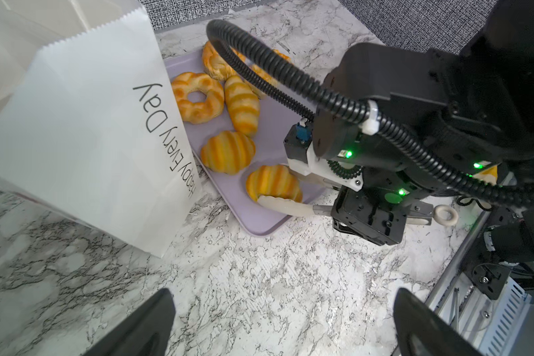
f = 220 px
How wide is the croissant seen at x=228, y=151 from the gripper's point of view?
0.074 m
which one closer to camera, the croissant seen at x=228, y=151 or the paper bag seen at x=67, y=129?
the paper bag
